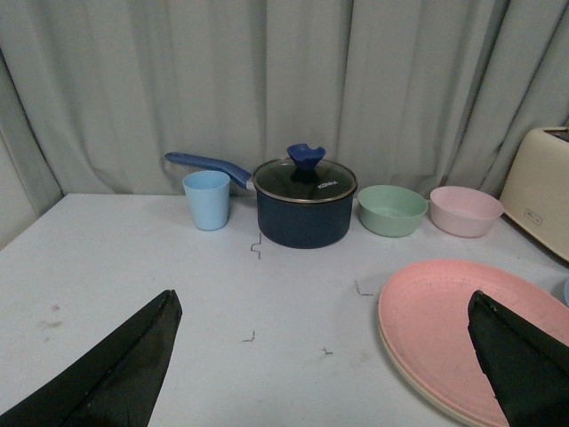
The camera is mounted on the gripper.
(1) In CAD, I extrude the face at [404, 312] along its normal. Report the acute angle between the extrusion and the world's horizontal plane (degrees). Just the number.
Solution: 74
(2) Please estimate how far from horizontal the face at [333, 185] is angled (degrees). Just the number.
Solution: 9
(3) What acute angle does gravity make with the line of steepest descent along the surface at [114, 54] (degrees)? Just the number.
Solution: 4
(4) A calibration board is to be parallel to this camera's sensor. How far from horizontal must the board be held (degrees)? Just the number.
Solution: 60
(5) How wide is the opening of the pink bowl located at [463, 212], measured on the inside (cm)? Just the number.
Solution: 11.5
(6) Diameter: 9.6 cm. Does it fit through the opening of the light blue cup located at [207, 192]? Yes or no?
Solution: no
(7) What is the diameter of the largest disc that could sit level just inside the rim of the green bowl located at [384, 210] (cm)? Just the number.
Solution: 11.3
